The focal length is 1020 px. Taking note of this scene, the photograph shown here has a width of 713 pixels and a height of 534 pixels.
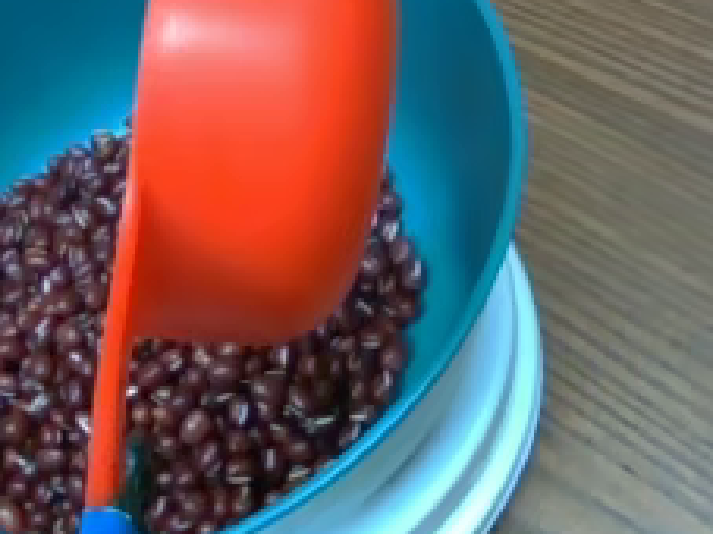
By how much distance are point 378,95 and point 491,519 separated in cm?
14.5

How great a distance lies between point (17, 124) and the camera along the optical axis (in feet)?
0.876

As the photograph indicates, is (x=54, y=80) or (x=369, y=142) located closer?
(x=369, y=142)

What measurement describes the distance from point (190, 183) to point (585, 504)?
17.0cm

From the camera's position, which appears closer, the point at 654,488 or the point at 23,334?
the point at 23,334

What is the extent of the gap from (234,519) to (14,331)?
71 millimetres

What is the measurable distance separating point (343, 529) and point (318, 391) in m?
0.029

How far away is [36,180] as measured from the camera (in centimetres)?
26.9

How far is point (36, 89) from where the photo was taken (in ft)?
0.868

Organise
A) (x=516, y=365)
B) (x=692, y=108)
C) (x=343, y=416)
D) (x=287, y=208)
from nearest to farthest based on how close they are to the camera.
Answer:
(x=287, y=208), (x=343, y=416), (x=516, y=365), (x=692, y=108)

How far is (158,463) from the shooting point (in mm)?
213

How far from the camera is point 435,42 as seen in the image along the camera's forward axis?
0.725ft

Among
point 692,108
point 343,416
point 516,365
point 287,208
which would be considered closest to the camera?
point 287,208

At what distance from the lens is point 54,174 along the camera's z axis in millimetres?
267

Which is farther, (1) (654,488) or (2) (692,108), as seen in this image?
(2) (692,108)

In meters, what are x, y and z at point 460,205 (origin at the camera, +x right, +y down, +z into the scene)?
(0.021, -0.013, 0.227)

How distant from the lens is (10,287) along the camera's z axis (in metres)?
0.241

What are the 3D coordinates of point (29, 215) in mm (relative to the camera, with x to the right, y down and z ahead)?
(-86, -14, 259)

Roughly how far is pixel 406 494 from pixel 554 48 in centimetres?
15.9

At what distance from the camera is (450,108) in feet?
0.739

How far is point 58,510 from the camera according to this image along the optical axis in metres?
0.211

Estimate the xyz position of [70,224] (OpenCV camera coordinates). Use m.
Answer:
(-0.072, -0.011, 0.250)

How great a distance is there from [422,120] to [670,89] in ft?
0.328
